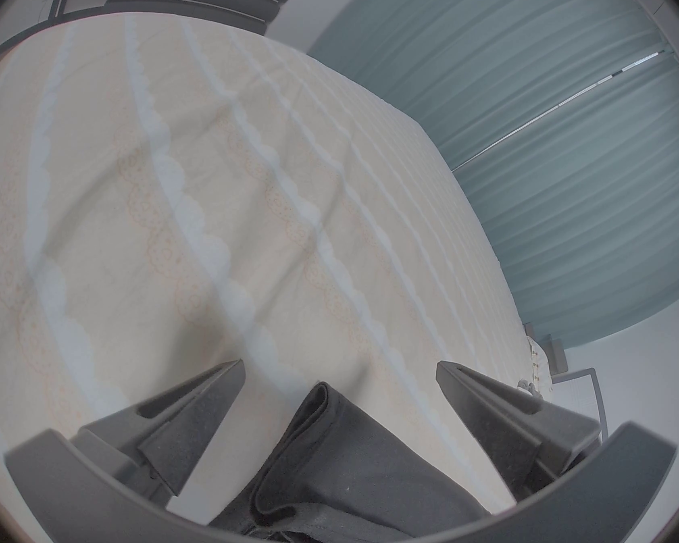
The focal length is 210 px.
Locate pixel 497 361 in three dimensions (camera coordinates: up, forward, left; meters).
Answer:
(-0.207, 0.382, -0.356)

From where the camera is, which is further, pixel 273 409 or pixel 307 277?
pixel 307 277

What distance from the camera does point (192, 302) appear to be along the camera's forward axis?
0.086 m

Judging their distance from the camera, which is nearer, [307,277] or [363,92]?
[307,277]

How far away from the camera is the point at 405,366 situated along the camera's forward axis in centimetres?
17.1

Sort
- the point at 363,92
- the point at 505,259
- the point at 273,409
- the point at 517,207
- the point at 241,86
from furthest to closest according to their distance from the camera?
1. the point at 505,259
2. the point at 517,207
3. the point at 363,92
4. the point at 241,86
5. the point at 273,409

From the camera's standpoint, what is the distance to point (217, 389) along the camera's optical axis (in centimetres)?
6.8

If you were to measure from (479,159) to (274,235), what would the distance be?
1415 millimetres

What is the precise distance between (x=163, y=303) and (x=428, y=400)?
0.223 metres

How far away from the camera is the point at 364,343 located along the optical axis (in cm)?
15.0

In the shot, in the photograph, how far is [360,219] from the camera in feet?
0.661

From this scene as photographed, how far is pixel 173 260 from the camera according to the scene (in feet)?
0.280

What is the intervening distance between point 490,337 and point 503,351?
0.140 metres

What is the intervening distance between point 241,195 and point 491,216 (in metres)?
1.436

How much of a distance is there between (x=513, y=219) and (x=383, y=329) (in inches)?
54.53

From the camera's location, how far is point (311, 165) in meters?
0.181

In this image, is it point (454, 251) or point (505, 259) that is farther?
point (505, 259)

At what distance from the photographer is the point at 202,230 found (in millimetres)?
99

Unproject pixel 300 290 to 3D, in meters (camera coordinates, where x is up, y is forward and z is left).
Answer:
(-0.012, 0.130, 0.024)

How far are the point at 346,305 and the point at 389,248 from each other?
3.75 inches

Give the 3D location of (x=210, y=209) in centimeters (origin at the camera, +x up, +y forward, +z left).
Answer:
(3.5, 10.6, 7.4)

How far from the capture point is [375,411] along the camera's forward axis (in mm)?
133

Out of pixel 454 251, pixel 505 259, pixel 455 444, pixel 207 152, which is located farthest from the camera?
pixel 505 259
